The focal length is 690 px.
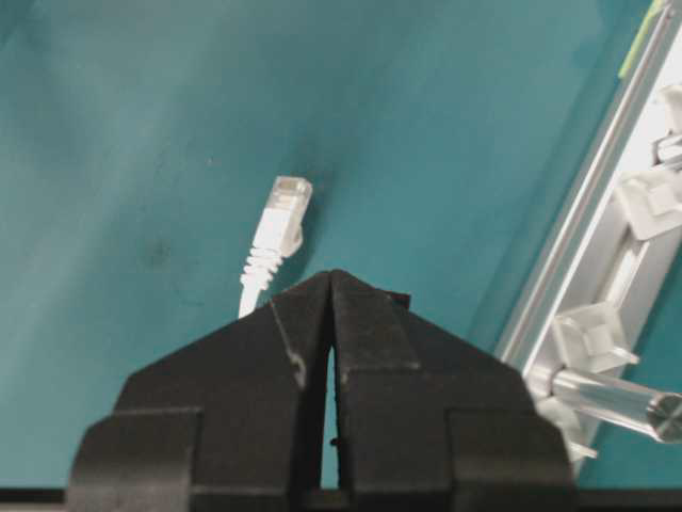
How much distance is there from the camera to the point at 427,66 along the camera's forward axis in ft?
0.795

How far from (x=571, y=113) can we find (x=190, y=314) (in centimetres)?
15.1

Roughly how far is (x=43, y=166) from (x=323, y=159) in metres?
0.092

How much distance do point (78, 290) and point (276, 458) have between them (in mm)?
175

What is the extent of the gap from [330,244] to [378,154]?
0.036m

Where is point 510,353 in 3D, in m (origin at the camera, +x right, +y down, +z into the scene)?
(0.057, 0.029, 0.227)

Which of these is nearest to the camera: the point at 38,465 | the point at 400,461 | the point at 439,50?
the point at 400,461

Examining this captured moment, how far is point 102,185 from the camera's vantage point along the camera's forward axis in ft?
0.749

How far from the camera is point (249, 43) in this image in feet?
0.774

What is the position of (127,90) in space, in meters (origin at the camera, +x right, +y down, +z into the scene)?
(-0.070, -0.059, 0.231)

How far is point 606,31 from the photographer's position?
0.250 m

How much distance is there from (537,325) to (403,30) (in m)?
0.111

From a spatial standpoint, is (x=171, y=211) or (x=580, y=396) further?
(x=171, y=211)

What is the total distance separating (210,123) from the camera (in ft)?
0.765

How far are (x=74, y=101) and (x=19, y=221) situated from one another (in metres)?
0.043

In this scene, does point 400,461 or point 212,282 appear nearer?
point 400,461

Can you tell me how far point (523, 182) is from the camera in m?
0.244

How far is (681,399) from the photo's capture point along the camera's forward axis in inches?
6.56

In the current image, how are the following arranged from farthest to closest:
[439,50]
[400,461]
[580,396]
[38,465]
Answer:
[439,50]
[38,465]
[580,396]
[400,461]

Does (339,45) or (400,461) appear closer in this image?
(400,461)

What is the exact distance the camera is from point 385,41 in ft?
0.791

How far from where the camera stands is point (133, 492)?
0.067m

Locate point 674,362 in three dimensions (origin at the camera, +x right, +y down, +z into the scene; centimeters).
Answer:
(12.0, 3.4, 24.6)
